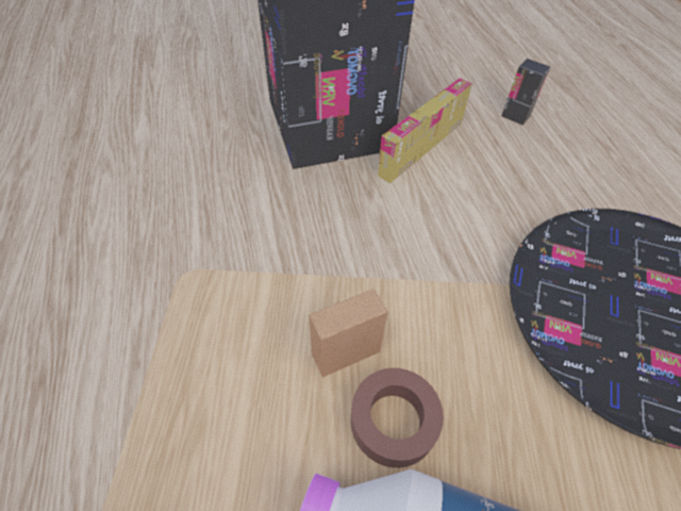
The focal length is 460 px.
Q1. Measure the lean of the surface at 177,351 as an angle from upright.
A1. 90°.

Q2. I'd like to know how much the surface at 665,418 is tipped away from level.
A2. 0°.

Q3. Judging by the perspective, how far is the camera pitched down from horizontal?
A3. 53°.

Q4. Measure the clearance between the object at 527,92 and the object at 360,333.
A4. 29cm.

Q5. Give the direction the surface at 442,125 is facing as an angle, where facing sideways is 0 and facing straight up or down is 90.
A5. 0°.

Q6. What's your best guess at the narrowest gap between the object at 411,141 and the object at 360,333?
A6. 15cm.

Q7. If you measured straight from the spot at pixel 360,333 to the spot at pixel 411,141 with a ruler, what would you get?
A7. 20cm.

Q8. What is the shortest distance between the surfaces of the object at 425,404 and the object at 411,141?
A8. 19cm.

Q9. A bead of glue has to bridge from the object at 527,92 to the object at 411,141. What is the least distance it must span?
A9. 5cm.

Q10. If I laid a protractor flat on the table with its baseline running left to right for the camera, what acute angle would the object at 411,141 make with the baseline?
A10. 48°.

